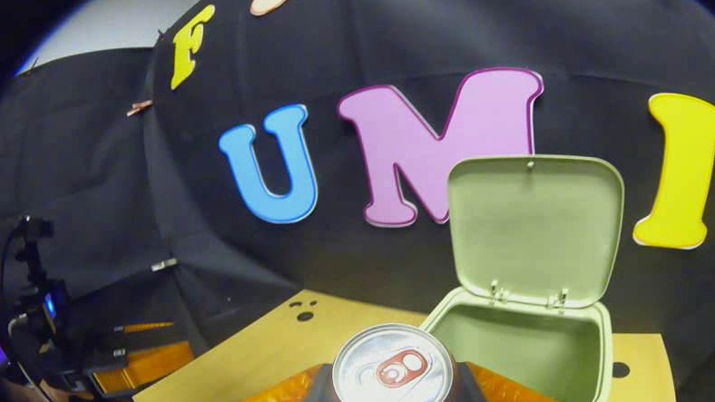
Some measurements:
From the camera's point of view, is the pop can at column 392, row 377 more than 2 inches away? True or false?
True
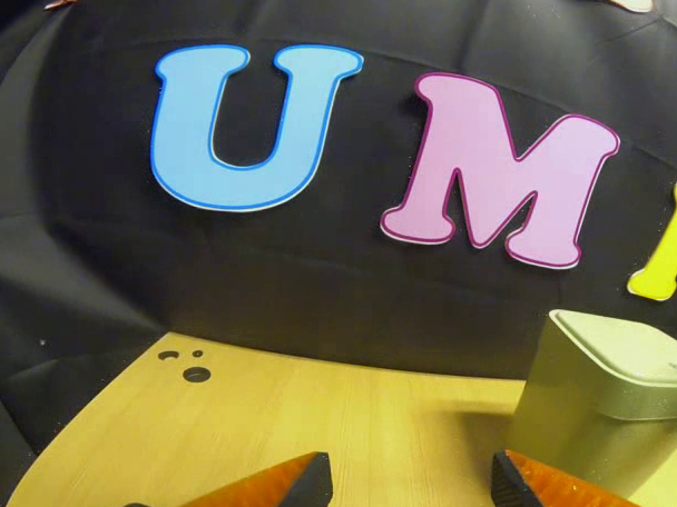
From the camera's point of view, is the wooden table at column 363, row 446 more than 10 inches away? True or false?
True
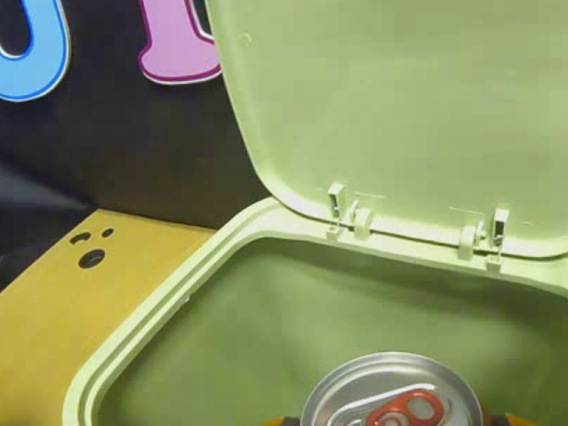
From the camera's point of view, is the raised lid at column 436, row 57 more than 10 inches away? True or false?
False
